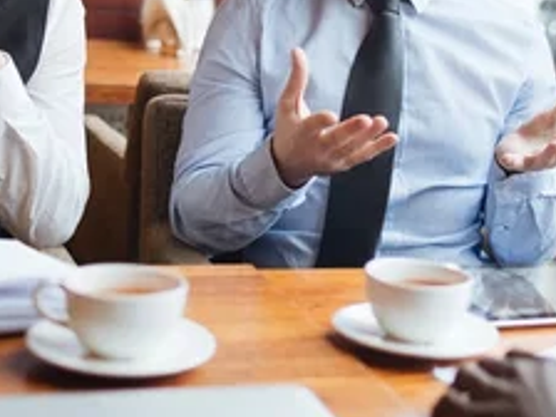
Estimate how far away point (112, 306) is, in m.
1.094
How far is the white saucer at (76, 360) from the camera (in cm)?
111.6
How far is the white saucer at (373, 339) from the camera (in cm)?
125.5
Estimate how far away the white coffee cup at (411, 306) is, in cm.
123.0
